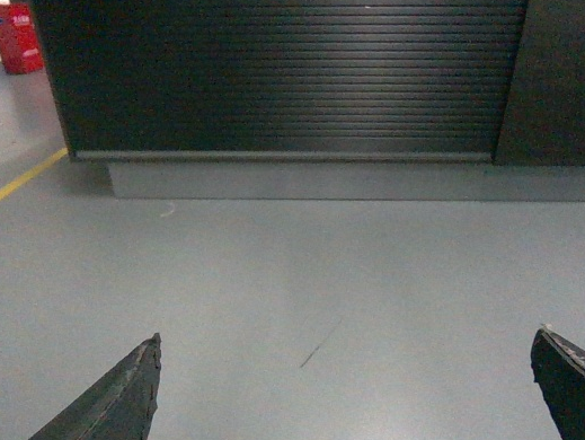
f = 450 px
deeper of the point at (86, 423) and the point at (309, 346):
point at (309, 346)
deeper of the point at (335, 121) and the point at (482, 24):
point at (335, 121)
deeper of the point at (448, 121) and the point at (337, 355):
point at (448, 121)
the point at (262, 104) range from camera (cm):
137.4
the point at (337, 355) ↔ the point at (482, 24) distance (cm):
92.8
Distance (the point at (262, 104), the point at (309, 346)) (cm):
76.7
